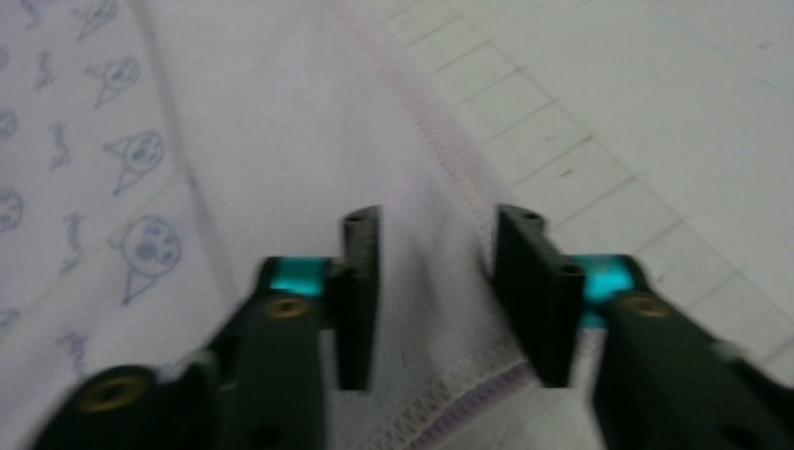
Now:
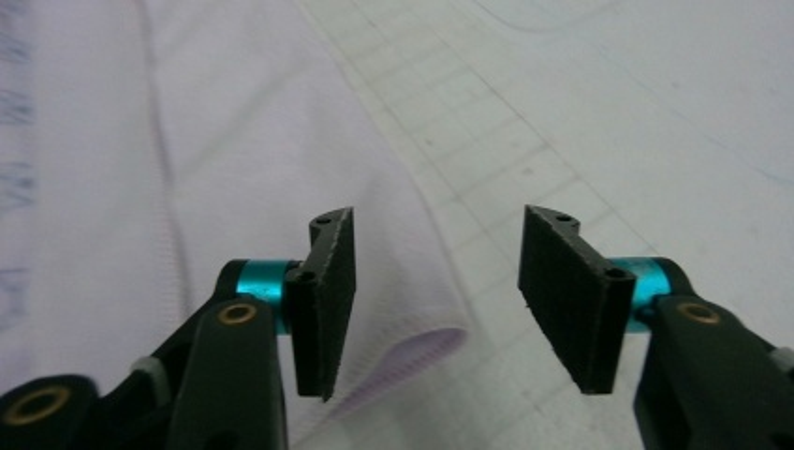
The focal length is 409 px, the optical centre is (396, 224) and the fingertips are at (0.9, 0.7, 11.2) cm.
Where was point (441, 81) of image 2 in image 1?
[456, 64]
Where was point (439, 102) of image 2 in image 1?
[454, 89]
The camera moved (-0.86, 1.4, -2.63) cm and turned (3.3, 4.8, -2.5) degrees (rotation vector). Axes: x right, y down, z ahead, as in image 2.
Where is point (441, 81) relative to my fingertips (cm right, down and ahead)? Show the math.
Same point in image 1: (456, 64)
Lens distortion: small
Corrected for the turn = (456, 64) rotated by (-3.3, -4.8, 2.5) degrees = (427, 94)
Parallax in x = 427 - 441 = -14 px
Pixels from centre = 427 - 396 = 31 px
Depth = (focal length * move right - pixels from centre * move ahead) / parallax = (409 * (-0.86) - 31 * (-2.63)) / (-14) = (-351.74 - (-81.53)) / (-14) = -270.21 / (-14) = 19.3 cm
Right of the camera = (x - centre x) * depth / focal length = (441 - 396) * 19.3 / 409 = 2.1 cm
Down from the camera = (y - centre y) * depth / focal length = (81 - 224) * 19.3 / 409 = -6.7 cm
Offset = (right, down, depth) - fingertips = (2.1, -6.7, 19.3) - (0.9, 0.7, 11.2) = (1.2, -7.4, 8.1) cm
Would closing now pinch that exact spot? no
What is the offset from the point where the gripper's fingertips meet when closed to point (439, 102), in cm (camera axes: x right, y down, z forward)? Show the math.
Same point in image 1: (454, 89)
Lens distortion: small
Corrected for the turn = (454, 89) rotated by (-3.3, -4.8, 2.5) degrees = (424, 118)
Parallax in y = 118 - 102 = 16 px
Pixels from centre = 118 - 224 = -106 px
Depth = (focal length * move down - pixels from centre * move ahead) / parallax = (409 * 1.4 - (-106) * (-2.63)) / 16 = (572.6 - 278.78) / 16 = 293.82 / 16 = 18.4 cm
Right of the camera = (x - centre x) * depth / focal length = (439 - 396) * 18.4 / 409 = 1.9 cm
Down from the camera = (y - centre y) * depth / focal length = (102 - 224) * 18.4 / 409 = -5.5 cm
Offset = (right, down, depth) - fingertips = (1.9, -5.5, 18.4) - (0.9, 0.7, 11.2) = (1.0, -6.2, 7.2) cm
Would closing now pinch that exact spot? no
